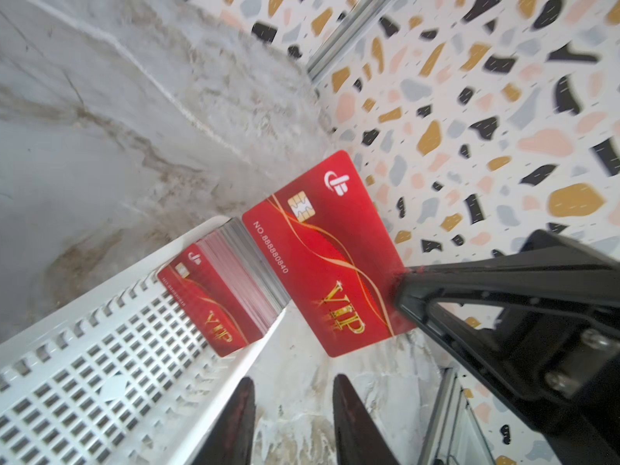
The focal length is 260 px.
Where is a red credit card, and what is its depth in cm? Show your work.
Location: (317, 229)
Edges: (291, 182), (387, 337)
Apparent span = √((387 − 291)² + (337 − 182)²) = 182 px
True span ≈ 8.3 cm
Depth = focal length × true span ÷ apparent span = 260 × 8.3 ÷ 182 = 11.9 cm
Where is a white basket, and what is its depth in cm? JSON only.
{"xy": [116, 388], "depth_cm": 17.2}
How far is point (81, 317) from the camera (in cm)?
14.5
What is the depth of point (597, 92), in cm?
38.5
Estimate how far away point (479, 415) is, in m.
0.561
